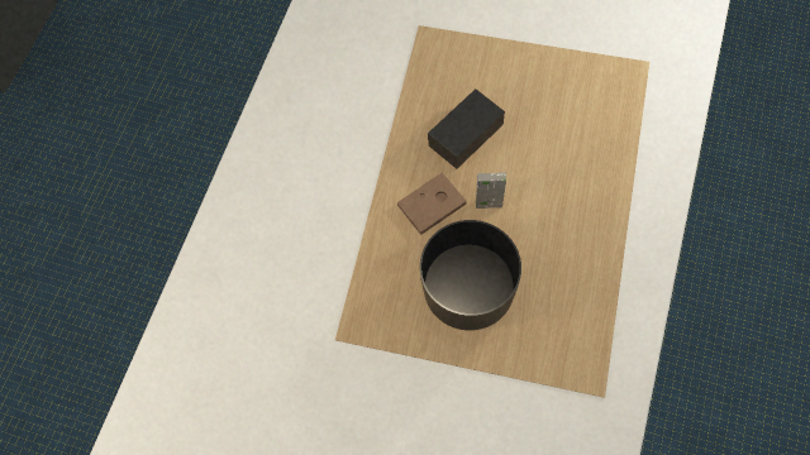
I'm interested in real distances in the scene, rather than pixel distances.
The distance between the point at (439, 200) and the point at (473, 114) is 5.7 in.
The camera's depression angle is 67 degrees.
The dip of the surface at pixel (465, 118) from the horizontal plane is 0 degrees.
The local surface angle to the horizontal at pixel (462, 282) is 0 degrees.
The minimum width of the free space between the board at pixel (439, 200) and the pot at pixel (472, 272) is 1.6 in.
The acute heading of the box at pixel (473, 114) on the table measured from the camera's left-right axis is 46 degrees.
